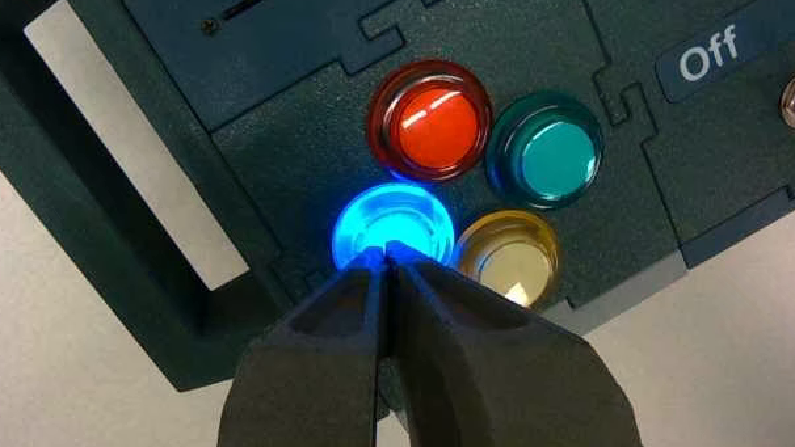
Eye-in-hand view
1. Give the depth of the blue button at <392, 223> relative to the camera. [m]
It's 0.146 m away.
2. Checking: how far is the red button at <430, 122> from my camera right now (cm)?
Roughly 14.0 cm from the viewpoint.
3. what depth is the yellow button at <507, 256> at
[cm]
Approximately 15.4 cm.
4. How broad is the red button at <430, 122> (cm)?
That'd be about 3.2 cm.
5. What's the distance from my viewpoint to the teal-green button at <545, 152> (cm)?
Looks like 14.6 cm.
